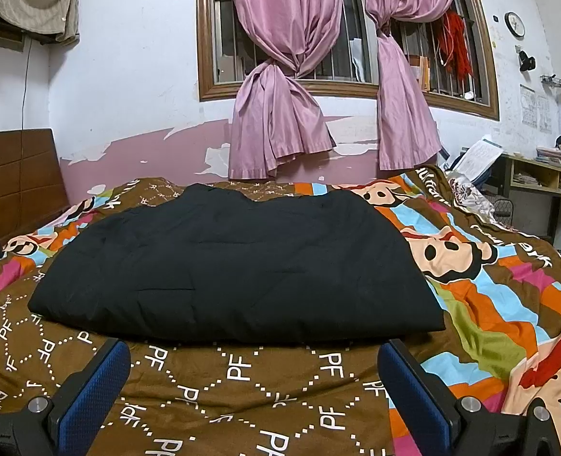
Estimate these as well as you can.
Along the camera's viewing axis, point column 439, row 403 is 6.6 centimetres out.
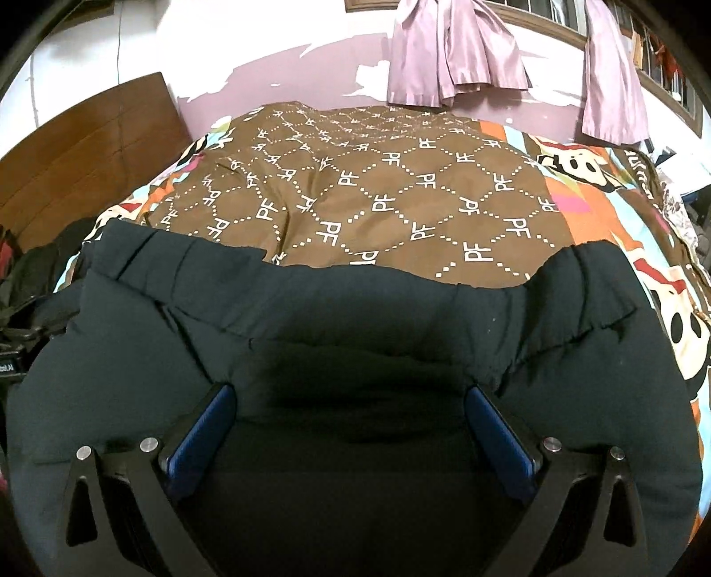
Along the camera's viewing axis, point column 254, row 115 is 65.2 centimetres out.
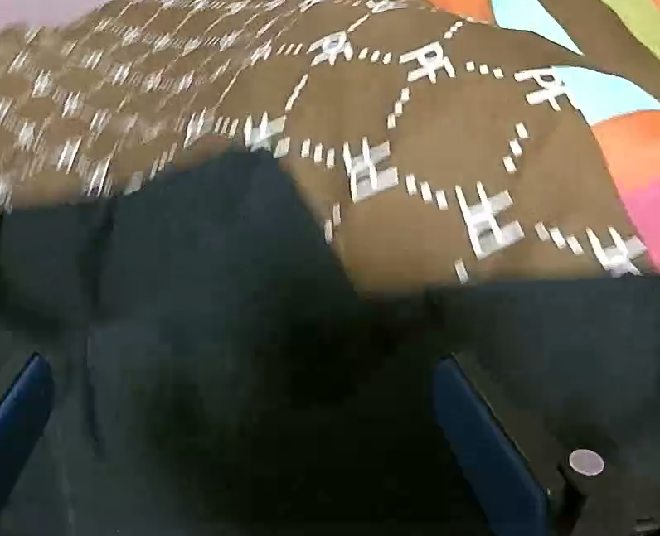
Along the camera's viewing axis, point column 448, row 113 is 24.2 centimetres out.
